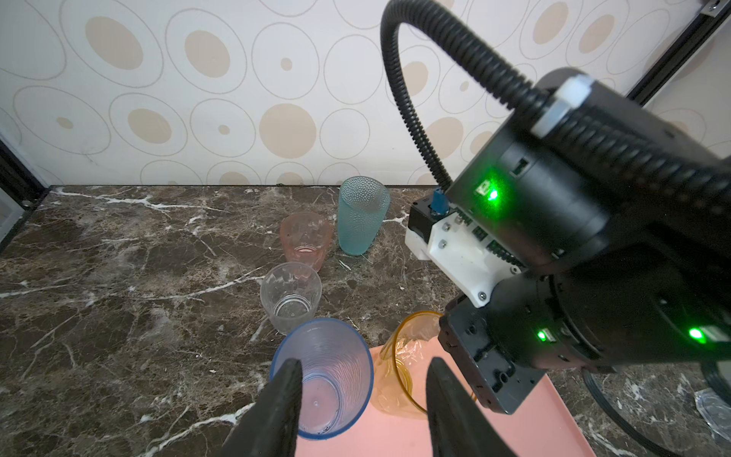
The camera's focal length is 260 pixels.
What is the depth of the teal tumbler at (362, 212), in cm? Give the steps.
Physical size ≈ 12.6 cm
Edges: (359, 254), (366, 176)
Size in pixels = √((366 - 359)² + (254 - 176)²) = 78 px
Distance = focal length · physical size / size in pixels = 260 · 12.6 / 78 = 42.0 cm
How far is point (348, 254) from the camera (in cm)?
45.9
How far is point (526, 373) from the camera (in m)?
0.171
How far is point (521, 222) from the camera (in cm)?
11.0
